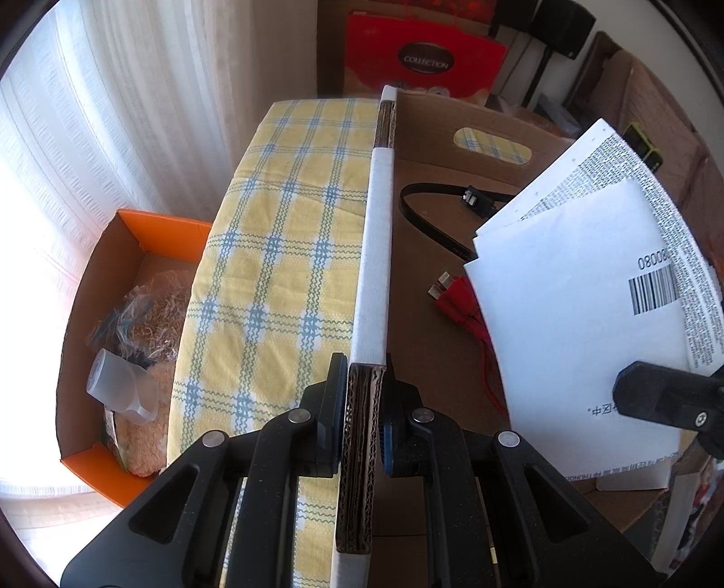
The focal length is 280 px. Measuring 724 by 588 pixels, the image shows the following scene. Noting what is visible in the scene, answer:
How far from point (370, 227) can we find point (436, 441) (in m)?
0.068

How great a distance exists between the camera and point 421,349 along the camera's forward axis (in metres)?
0.138

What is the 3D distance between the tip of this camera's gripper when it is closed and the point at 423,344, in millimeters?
35

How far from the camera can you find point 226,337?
0.134 m

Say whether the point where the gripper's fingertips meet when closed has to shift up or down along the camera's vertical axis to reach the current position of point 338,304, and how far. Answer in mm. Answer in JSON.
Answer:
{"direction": "up", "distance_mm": 29}

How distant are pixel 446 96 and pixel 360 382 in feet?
2.101

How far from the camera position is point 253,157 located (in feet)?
0.630

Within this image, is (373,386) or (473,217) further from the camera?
(473,217)

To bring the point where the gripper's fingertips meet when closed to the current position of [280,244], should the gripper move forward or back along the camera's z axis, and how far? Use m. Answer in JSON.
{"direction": "forward", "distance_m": 0.029}

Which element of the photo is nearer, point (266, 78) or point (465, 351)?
point (465, 351)

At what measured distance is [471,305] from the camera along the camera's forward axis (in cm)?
13.8

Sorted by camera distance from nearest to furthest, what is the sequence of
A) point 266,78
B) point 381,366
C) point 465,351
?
point 381,366 → point 465,351 → point 266,78

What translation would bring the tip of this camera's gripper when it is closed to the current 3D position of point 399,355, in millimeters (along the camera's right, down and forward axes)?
(20, -4, 6)

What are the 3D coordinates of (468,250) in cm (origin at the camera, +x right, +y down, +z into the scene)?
(6.5, -2.6, 15.7)

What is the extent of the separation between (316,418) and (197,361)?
0.090 meters

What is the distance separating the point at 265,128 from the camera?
21.1cm

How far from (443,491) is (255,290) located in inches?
5.20

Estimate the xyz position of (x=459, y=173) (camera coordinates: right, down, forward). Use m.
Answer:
(0.078, -0.094, 0.197)

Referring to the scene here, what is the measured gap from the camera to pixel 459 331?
14.3cm

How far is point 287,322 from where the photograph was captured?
14.1cm

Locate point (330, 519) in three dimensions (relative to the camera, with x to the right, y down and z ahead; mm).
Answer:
(-14, 107, 99)

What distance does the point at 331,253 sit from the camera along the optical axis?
159mm

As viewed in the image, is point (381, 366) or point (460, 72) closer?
point (381, 366)

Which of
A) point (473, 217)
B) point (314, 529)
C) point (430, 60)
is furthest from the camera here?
point (430, 60)

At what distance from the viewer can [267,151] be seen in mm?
195

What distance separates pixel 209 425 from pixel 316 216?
13.6 centimetres
